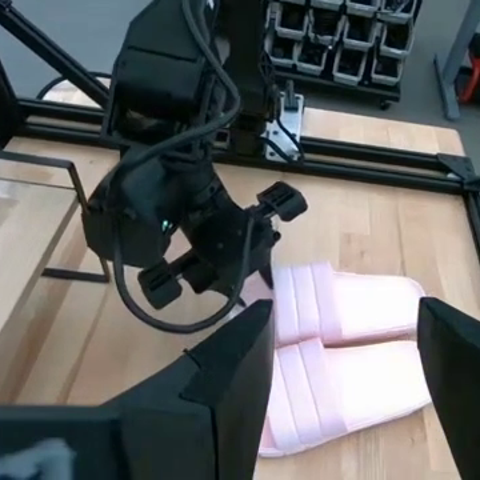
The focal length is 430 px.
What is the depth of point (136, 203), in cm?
30.4
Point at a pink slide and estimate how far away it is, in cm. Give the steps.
Position in the image: (344, 388)
Edge pixels: (324, 346), (346, 433)
Size in the image = √((346 − 324)² + (433 − 346)²) = 90 px
True size ≈ 8.8 cm
Distance = focal length × true size ÷ size in the image = 430 × 8.8 ÷ 90 = 42.0 cm
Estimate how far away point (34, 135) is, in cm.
66.9
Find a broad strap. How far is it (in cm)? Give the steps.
Position in the image: (306, 422)
Edge pixels: (284, 347), (312, 444)
Size in the image = √((312 − 284)² + (444 − 347)²) = 101 px
True size ≈ 9.6 cm
Distance = focal length × true size ÷ size in the image = 430 × 9.6 ÷ 101 = 40.9 cm
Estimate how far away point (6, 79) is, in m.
0.61
